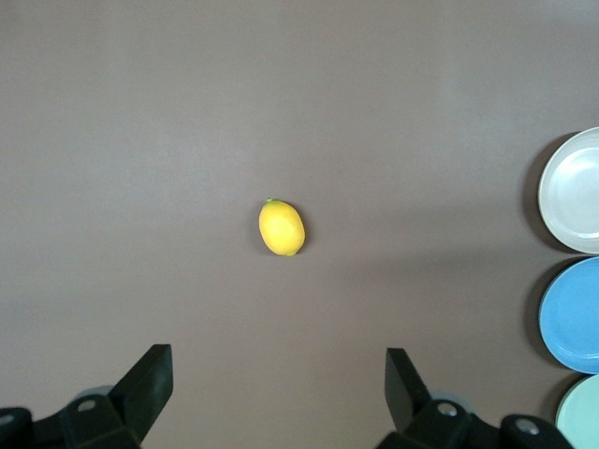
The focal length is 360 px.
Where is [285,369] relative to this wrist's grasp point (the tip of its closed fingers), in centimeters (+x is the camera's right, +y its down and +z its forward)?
(-1.7, 16.7, 42.7)

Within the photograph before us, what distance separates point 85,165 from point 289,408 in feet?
1.672

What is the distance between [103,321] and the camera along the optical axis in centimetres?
58.6

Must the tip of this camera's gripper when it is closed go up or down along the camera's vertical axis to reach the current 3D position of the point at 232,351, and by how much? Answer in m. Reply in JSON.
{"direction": "down", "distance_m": 0.138}

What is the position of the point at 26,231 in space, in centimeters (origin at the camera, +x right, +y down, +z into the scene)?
(-44.0, 0.5, 57.3)

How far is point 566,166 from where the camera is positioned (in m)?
0.547

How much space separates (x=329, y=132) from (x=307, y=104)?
5.4 centimetres

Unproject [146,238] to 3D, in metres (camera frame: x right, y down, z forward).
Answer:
(-0.247, 0.017, 0.573)

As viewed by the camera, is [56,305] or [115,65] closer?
[115,65]

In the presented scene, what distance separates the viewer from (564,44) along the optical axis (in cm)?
54.3

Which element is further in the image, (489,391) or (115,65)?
(489,391)

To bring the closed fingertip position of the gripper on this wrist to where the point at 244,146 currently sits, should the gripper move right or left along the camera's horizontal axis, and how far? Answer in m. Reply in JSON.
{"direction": "left", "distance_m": 0.078}

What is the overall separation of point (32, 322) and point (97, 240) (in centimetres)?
17.8

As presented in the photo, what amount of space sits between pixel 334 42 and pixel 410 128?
0.173 metres

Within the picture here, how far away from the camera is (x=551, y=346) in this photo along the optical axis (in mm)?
568

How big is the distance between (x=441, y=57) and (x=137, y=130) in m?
0.478

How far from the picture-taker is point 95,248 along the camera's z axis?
1.886ft

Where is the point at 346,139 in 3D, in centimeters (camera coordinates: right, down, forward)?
(6.8, -13.6, 55.7)

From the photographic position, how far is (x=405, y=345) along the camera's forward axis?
1.919ft

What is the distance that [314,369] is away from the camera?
1.938 feet

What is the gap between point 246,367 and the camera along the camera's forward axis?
1.941ft

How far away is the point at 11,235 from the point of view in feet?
1.884

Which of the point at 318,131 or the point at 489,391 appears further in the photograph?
the point at 489,391

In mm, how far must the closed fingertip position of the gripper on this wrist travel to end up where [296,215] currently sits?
383

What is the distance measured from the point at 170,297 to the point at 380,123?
0.430 m
